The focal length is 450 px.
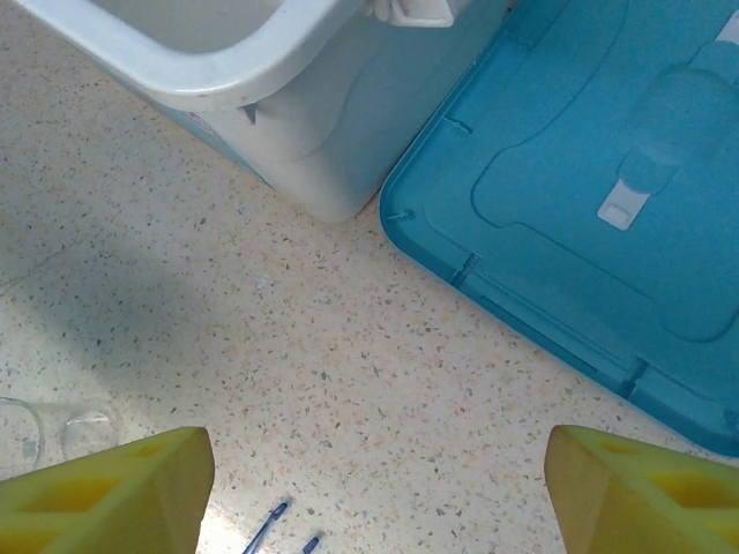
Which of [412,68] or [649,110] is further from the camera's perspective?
[649,110]

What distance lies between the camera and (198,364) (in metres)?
0.282

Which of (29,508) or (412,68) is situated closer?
(29,508)

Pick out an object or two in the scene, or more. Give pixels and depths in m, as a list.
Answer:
- lid [601, 173]: 0.267 m
- tub [266, 81]: 0.122 m

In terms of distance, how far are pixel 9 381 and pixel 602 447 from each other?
36.0 centimetres

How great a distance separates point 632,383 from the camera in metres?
0.237

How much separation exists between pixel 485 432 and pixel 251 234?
0.189 metres

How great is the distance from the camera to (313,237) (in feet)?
0.956

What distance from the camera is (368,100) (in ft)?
0.652

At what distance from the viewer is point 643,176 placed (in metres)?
0.262

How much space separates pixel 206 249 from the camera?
30.1 cm

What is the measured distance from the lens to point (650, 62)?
0.279 meters

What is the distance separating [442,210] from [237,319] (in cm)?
14.5

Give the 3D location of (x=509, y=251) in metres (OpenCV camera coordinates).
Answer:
(0.081, -0.018, 0.264)

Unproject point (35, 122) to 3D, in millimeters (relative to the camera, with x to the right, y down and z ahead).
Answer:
(-267, -126, 356)

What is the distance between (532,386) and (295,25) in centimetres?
21.0

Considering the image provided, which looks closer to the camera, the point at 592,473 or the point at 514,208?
the point at 592,473

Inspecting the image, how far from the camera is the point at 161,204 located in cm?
31.6
